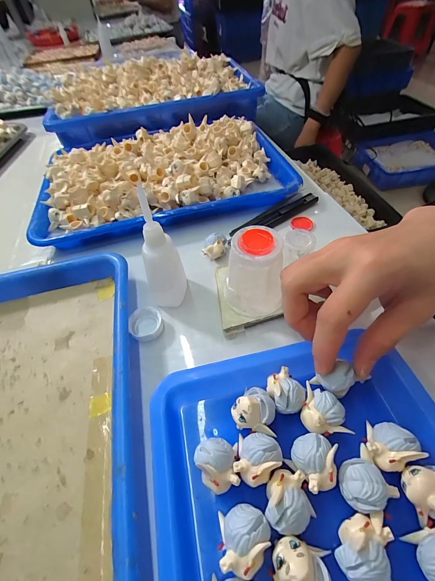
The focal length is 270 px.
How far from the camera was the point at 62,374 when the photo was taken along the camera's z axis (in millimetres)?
220

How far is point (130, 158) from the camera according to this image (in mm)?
369

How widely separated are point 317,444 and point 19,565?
18.2 cm

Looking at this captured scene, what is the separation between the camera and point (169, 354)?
0.228 m

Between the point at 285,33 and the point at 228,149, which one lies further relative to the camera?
the point at 285,33

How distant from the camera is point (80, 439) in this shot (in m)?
0.189

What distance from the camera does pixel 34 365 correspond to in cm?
22.7

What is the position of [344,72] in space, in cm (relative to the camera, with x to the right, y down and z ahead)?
(40.1, -68.7, 84.3)

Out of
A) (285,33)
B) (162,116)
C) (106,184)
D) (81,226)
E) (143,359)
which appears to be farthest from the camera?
(285,33)

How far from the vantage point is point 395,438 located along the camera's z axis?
0.510ft

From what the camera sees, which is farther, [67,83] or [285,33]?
[285,33]

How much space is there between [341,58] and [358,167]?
108.7 cm

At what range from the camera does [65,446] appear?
0.613 ft

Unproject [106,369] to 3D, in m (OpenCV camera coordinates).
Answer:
(-0.091, 0.065, 0.219)

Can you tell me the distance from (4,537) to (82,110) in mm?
523

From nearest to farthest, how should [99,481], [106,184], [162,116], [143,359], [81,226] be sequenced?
[99,481] < [143,359] < [81,226] < [106,184] < [162,116]

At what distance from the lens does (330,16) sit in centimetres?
75.5

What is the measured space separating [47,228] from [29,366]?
17.6 centimetres

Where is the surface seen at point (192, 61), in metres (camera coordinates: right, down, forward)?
(-0.048, -0.445, 0.519)

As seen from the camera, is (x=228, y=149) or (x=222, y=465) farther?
(x=228, y=149)

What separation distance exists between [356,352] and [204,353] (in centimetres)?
11.5

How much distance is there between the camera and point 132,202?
31.6cm

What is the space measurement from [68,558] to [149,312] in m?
0.165
